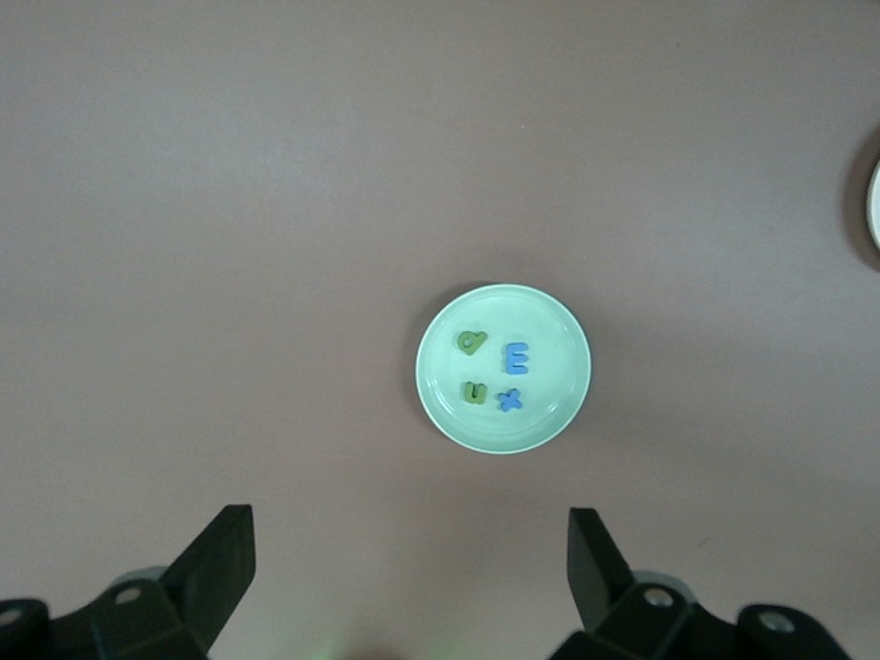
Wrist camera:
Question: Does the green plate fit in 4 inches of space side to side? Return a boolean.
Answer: false

